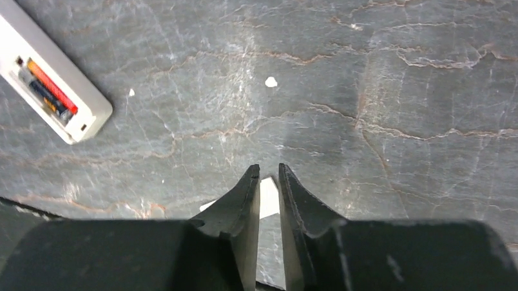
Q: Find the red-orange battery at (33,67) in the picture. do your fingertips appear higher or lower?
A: lower
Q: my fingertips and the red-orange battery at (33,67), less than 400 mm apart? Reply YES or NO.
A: YES
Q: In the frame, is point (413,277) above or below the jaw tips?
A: below
